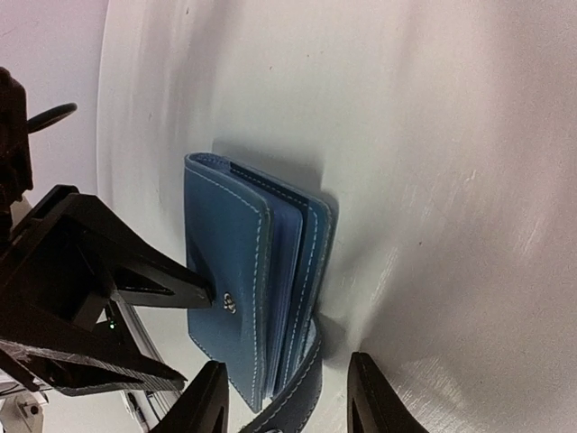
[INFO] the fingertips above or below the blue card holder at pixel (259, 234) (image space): below
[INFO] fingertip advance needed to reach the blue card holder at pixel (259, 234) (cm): 2
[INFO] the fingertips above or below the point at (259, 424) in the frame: above
